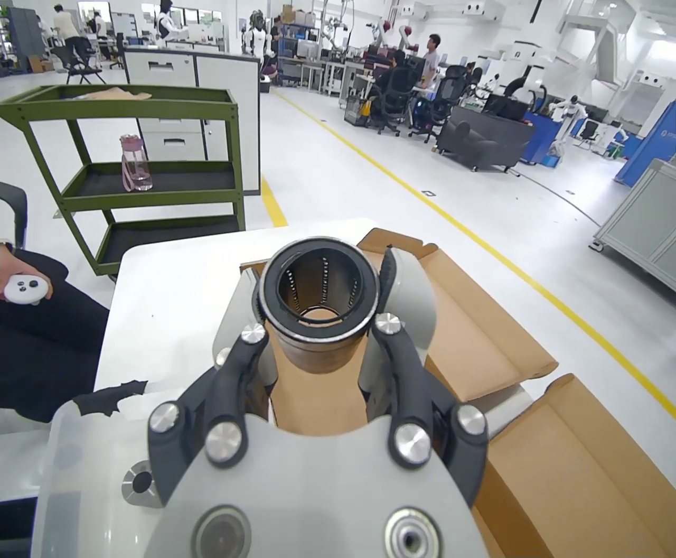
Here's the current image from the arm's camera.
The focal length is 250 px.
Question: Tell which is farther away: the green metal shelf cart at pixel column 158, row 152 or the surface at column 580, row 429. Format: JSON
Answer: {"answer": "green metal shelf cart at pixel column 158, row 152"}

Question: What is the distance between the camera and the surface at column 533, row 457 in inches? Format: JSON
Answer: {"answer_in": 10.5}

Question: Compute the depth of the surface at column 516, row 433 in camera coordinates. Give it in inches. Format: JSON
Answer: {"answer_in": 11.3}

Question: What's the camera depth reading for the surface at column 580, row 345 in inches? Format: JSON
Answer: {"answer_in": 46.6}

Question: closer to camera: the surface at column 250, row 82 or the surface at column 500, row 173? Format: JSON
Answer: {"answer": "surface at column 250, row 82"}

Question: How far back from the lens is the surface at column 57, row 401 in inches? Format: JSON
Answer: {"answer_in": 18.4}

